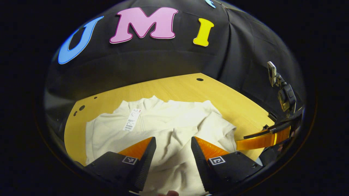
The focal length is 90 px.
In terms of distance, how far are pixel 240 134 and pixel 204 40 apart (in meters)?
0.666

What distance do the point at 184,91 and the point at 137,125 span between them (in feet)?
1.048

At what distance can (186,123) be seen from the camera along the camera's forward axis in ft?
0.933

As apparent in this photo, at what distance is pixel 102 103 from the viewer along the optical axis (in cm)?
36.3

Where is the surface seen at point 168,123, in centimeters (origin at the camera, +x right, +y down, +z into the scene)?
(-2.1, 9.2, 29.0)

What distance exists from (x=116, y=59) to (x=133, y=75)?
166 millimetres

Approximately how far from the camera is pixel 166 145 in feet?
0.719

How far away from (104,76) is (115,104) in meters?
0.207

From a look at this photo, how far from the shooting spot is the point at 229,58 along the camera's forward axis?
49.7 cm

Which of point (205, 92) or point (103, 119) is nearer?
point (103, 119)

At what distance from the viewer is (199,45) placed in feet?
1.582

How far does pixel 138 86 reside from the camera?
0.506m

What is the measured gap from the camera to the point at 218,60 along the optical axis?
59.9cm

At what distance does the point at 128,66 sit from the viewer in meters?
0.409

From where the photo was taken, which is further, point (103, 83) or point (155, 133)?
point (103, 83)

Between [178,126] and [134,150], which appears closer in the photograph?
[134,150]

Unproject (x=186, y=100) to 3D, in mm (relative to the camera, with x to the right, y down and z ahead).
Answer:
(57, 0, 410)
